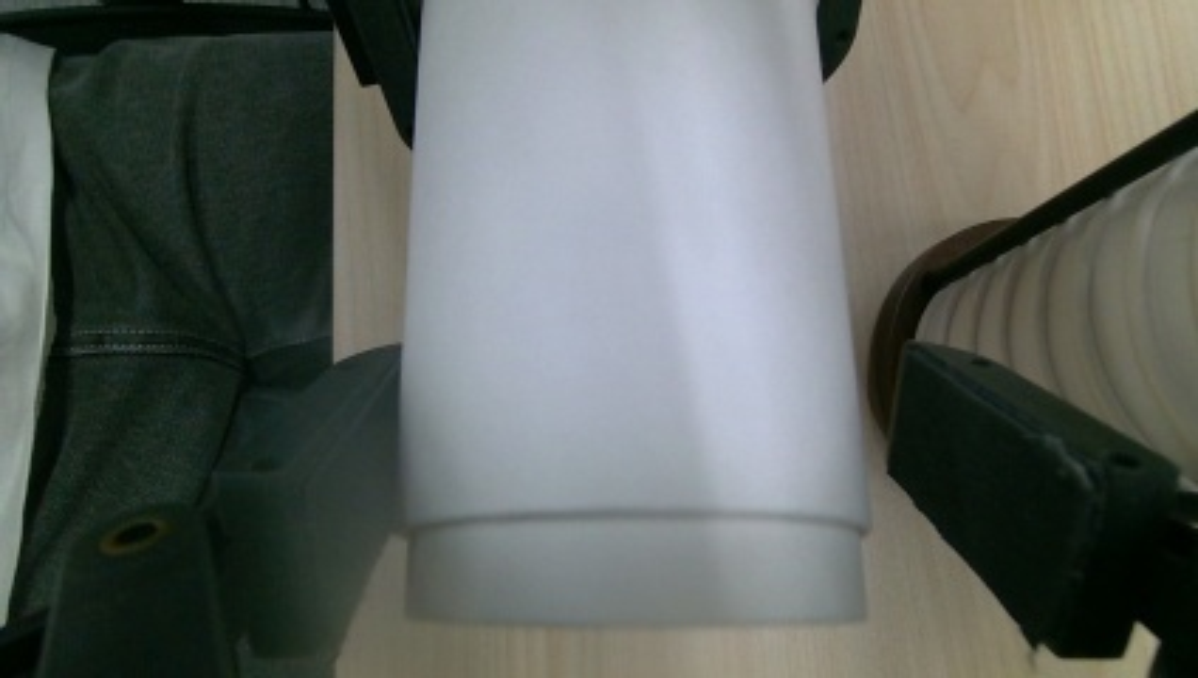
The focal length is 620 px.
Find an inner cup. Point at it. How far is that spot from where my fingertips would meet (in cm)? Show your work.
Where the fingertips would meet: pixel (646, 373), depth ≈ 11.2 cm
Inner cup: pixel (637, 583), depth ≈ 7.8 cm
Forward = object depth − fingertip depth = 7.8 − 11.2 = -3.4 cm
Right of the fingertips ≈ -0.4 cm
Down from the fingertips ≈ 2.5 cm
Straight-line distance = √(forward² + right² + down²) = √((-3.4)² + (-0.4)² + 2.5²) = 4.2 cm
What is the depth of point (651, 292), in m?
0.07
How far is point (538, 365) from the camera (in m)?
0.08
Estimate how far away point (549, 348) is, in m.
0.08
